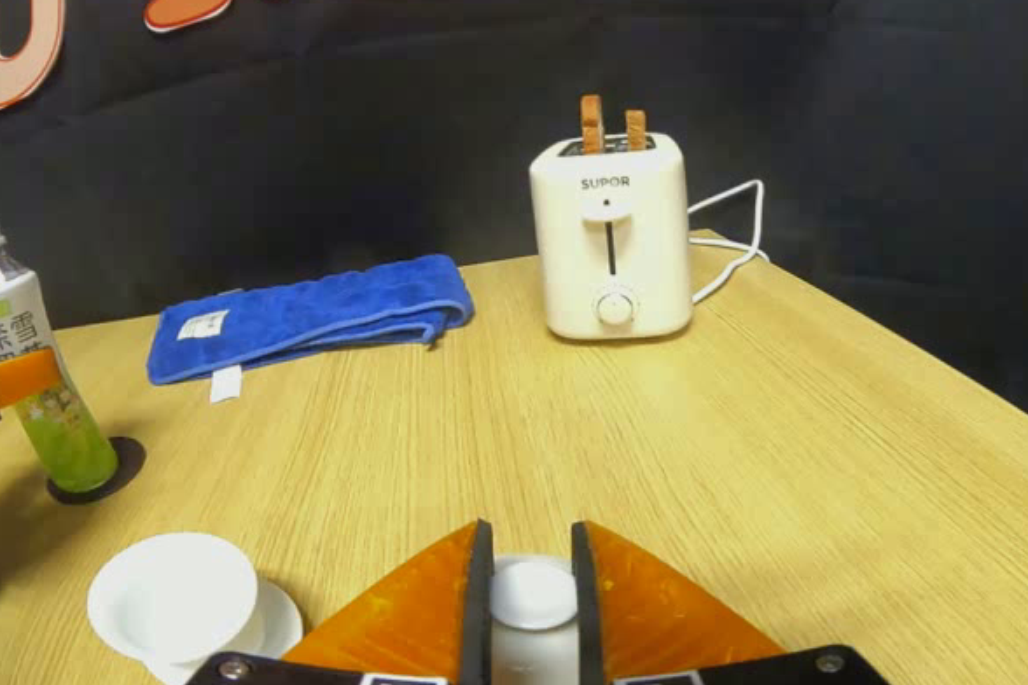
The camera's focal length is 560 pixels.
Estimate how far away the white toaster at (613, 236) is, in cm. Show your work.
Actual span ≈ 12.1 cm
Edges: (538, 244), (687, 229)
Span in the image = sqrt((687 - 538)^2 + (244 - 229)^2) = 150 px
Depth = focal length * actual span / span in the image = 560 * 12.1 / 150 = 45.2 cm
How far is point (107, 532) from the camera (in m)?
0.252
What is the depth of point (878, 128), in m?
0.585
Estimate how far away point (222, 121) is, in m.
0.558
